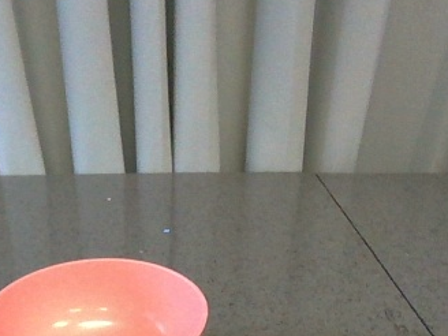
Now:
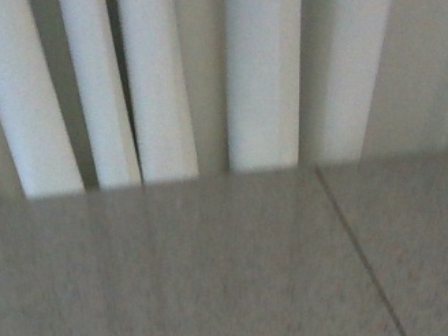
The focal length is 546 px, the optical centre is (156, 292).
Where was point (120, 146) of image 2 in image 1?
[160, 138]
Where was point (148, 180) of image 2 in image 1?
[178, 171]
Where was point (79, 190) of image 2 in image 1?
[121, 171]
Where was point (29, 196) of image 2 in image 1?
[78, 172]
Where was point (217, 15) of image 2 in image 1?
[247, 44]
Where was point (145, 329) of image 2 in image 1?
[171, 246]
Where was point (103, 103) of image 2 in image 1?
[151, 99]
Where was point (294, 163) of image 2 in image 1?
[298, 169]
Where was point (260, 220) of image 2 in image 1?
[268, 197]
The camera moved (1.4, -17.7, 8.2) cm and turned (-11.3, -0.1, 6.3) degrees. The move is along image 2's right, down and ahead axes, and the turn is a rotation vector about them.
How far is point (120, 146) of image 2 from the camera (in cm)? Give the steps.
Match in image 1: (160, 138)
Lens distortion: small
Corrected for the turn = (160, 138) rotated by (11.3, 0.1, -6.3) degrees = (137, 14)
Parallax in y = 14 - 146 = -132 px
Pixels from centre = 14 - 292 = -278 px
Depth = (focal length * move down - pixels from centre * move ahead) / parallax = (546 * (-17.7) - (-278) * 8.2) / (-132) = (-9664.2 - (-2279.6)) / (-132) = -7384.6 / (-132) = 55.9 cm
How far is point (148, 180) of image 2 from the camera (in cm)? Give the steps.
Match in image 1: (178, 171)
Lens distortion: small
Corrected for the turn = (178, 171) rotated by (11.3, 0.1, -6.3) degrees = (160, 50)
Parallax in y = 50 - 180 = -130 px
Pixels from centre = 50 - 292 = -242 px
Depth = (focal length * move down - pixels from centre * move ahead) / parallax = (546 * (-17.7) - (-242) * 8.2) / (-130) = (-9664.2 - (-1984.4)) / (-130) = -7679.8 / (-130) = 59.1 cm
